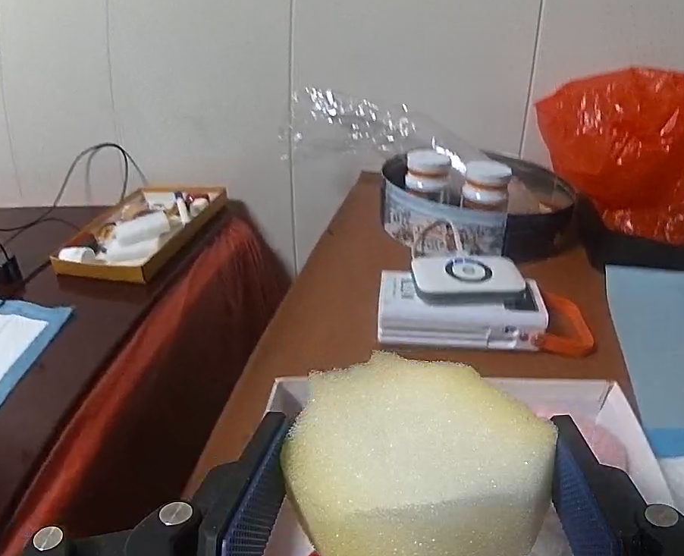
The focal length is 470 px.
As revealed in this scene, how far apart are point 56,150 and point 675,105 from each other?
1163 millimetres

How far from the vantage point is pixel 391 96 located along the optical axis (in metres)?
0.72

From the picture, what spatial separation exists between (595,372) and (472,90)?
1.637ft

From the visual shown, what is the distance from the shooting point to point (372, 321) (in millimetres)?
435

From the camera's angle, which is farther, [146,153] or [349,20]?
[146,153]

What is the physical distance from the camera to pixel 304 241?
89.5 centimetres

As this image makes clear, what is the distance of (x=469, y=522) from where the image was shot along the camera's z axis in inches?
3.22

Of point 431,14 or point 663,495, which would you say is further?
point 431,14

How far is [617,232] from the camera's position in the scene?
0.48 metres

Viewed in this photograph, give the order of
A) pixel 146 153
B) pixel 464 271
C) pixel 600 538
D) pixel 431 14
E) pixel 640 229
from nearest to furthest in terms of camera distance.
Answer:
pixel 600 538
pixel 464 271
pixel 640 229
pixel 431 14
pixel 146 153

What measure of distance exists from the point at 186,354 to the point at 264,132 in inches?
16.09

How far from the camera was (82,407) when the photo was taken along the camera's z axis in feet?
1.46

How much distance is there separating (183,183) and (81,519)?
664 millimetres

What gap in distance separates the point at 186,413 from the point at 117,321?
0.16 m

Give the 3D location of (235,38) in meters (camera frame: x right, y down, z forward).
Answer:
(-0.196, -0.411, 0.720)

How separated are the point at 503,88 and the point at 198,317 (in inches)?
22.92

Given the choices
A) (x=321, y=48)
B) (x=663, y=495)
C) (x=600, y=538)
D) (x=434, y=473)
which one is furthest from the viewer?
(x=321, y=48)

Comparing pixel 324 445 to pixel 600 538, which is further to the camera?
pixel 324 445

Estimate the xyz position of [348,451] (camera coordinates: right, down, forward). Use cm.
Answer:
(0.1, 3.7, 9.5)

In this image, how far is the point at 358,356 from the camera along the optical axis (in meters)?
0.39

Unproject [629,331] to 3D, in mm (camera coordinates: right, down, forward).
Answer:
(292, 52, 412)

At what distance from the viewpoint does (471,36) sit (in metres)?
0.64

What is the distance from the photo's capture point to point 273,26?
699 mm
